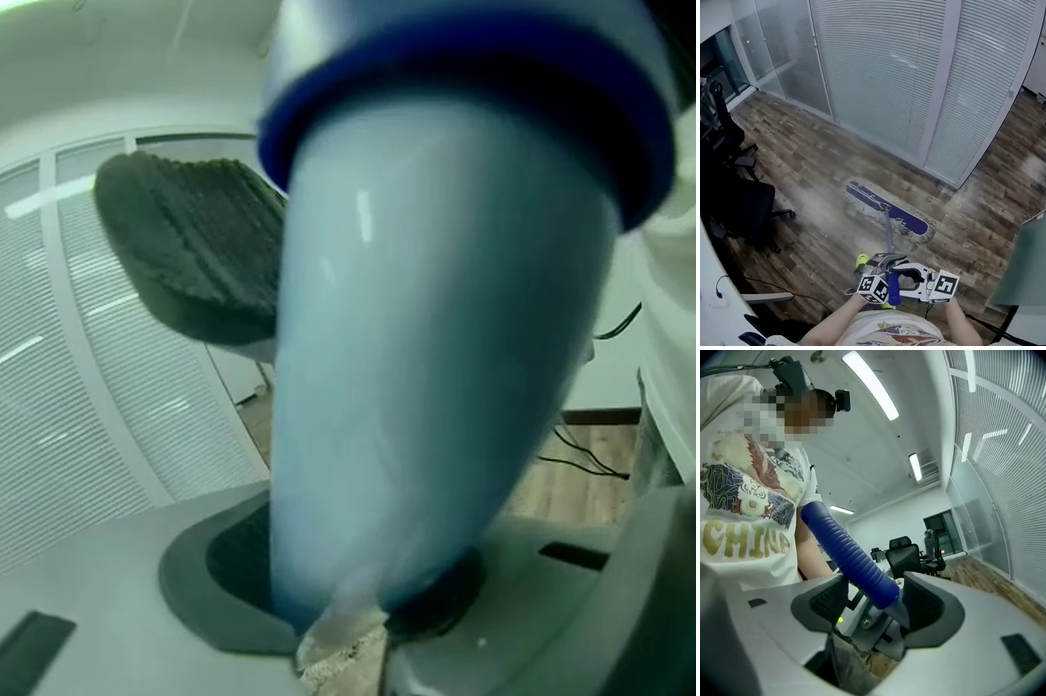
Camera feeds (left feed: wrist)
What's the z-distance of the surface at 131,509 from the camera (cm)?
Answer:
roughly 64.3 centimeters
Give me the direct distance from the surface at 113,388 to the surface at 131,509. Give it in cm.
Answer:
roughly 56.9 centimeters
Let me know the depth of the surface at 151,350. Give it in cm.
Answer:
roughly 83.9 centimeters
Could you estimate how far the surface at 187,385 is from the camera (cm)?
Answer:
roughly 93.0 centimeters
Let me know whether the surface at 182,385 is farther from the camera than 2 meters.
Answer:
no
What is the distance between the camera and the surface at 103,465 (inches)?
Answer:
roughly 24.1 inches
